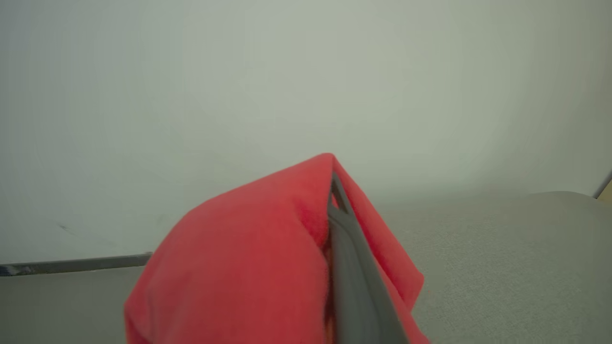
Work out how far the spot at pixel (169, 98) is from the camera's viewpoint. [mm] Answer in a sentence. The camera sees the spot at pixel (169, 98) at a depth of 549 millimetres.
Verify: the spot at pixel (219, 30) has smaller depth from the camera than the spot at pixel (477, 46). yes
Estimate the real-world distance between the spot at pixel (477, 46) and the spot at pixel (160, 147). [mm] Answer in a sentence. Measured point to point, the spot at pixel (477, 46) and the spot at pixel (160, 147) are 851 millimetres apart.
